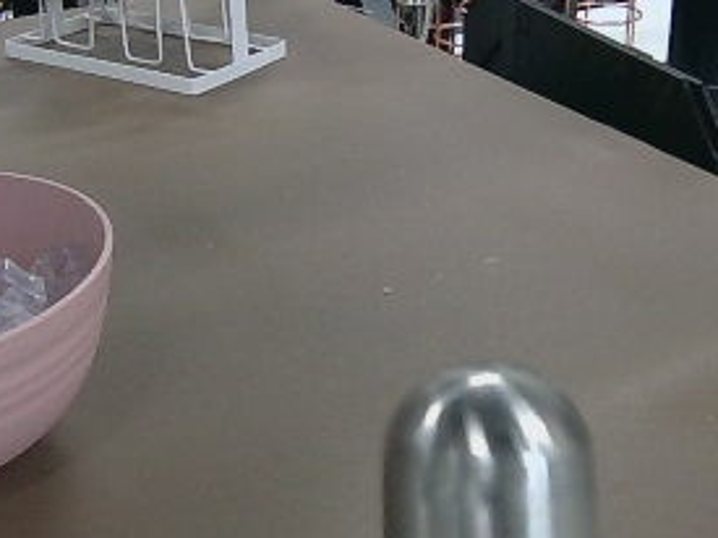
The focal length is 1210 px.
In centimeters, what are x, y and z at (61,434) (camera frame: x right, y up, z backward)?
(-14.0, -7.8, -57.4)

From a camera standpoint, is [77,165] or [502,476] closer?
[502,476]

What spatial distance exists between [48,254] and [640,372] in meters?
0.30

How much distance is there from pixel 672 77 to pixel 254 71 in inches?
14.40

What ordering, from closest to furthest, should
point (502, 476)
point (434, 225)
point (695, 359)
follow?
point (502, 476)
point (695, 359)
point (434, 225)

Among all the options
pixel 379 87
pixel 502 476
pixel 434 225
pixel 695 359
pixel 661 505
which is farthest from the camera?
pixel 379 87

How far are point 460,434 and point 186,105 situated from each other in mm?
893

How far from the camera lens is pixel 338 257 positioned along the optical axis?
0.73 m

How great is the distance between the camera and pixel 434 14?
1.25 m

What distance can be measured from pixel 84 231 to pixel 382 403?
16.4 cm

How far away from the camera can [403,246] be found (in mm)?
742

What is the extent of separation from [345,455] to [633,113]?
1.588 ft

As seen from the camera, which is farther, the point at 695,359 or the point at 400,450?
the point at 695,359

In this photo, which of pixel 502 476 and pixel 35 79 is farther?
pixel 35 79

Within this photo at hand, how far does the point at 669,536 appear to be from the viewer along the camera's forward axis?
496 millimetres

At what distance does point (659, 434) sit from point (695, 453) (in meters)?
0.02

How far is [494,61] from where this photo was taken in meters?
1.13

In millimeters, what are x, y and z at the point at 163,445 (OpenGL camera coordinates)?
(-91, -82, -565)

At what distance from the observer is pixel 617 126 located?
0.96 metres

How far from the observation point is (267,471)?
1.787 ft

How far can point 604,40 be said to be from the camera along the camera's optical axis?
958 mm

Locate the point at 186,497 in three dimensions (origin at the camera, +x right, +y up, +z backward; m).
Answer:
(-0.075, -0.099, -0.529)

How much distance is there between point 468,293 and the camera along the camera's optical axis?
2.247 feet
